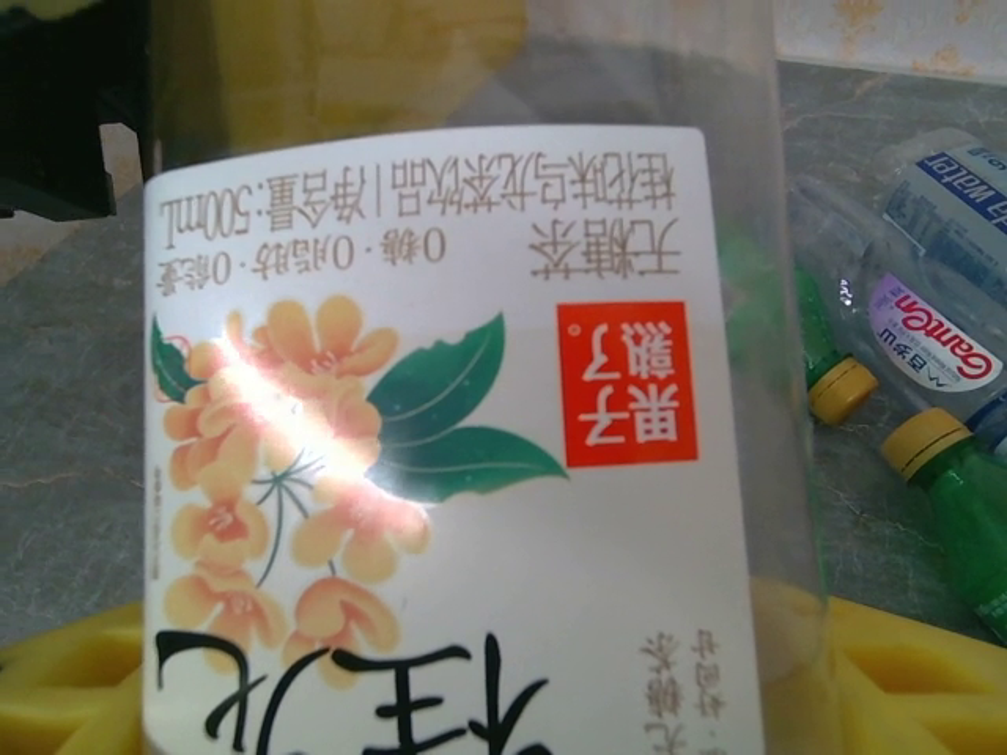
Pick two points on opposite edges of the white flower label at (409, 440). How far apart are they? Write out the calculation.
Physical span ≈ 5.4 cm
Endpoints: (148, 440), (734, 440)
Span in the image = 734 - 148 = 586 px
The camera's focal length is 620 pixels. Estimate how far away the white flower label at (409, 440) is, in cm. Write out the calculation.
Distance = focal length · physical span / span in the image = 620 · 5.4 / 586 = 5.7 cm
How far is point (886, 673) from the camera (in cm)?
7.1
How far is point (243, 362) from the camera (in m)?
0.055
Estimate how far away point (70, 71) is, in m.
0.098
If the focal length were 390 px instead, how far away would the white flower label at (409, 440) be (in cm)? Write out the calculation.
Distance = focal length · physical span / span in the image = 390 · 5.4 / 586 = 3.6 cm
